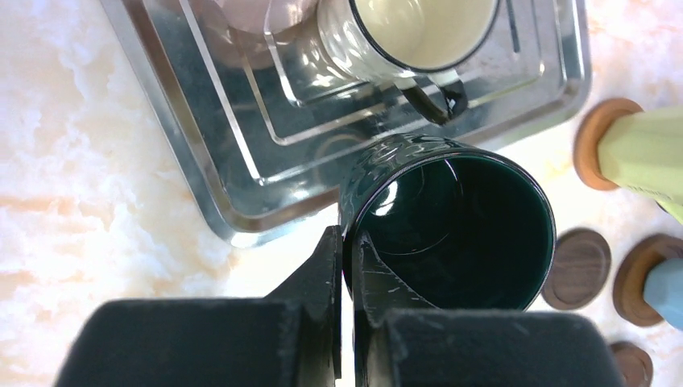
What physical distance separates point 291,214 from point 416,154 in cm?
15.0

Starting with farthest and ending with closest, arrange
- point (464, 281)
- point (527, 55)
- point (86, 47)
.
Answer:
point (527, 55) > point (86, 47) > point (464, 281)

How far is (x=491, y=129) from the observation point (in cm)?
30.0

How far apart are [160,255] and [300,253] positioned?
10.2cm

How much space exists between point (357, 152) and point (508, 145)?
0.474 feet

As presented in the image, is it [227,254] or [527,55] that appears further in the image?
[527,55]

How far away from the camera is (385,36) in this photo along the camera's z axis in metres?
0.261

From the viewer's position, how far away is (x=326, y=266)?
0.324ft

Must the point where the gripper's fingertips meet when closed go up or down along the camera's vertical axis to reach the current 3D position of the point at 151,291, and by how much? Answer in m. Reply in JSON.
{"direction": "down", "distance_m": 0.052}

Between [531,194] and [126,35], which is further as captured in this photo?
[126,35]

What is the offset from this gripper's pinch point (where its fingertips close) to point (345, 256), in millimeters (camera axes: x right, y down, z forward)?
(-1, 3, -27)

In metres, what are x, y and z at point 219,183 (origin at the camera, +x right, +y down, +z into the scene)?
(-0.091, -0.007, 0.248)

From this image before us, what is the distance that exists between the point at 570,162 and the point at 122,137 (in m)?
0.382

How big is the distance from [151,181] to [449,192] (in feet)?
0.646

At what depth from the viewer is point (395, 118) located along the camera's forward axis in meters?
0.276

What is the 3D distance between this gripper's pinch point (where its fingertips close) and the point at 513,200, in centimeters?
7.5

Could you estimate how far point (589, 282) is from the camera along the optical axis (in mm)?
369

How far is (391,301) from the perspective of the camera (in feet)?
0.248

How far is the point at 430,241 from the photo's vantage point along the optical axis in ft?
0.643

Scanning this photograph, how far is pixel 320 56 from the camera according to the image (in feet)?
0.824

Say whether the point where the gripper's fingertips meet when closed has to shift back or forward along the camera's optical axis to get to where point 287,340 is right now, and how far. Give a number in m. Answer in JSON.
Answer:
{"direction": "back", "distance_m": 0.118}

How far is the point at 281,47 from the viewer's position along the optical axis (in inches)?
9.56

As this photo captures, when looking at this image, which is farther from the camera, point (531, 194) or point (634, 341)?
point (634, 341)

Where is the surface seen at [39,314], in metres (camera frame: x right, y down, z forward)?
(-0.211, 0.082, 0.236)

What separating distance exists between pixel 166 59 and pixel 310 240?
0.162 meters

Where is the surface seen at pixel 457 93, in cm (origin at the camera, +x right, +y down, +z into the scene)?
(6.6, -5.9, 20.7)

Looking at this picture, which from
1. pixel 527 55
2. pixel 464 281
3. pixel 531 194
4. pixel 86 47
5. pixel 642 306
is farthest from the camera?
pixel 642 306
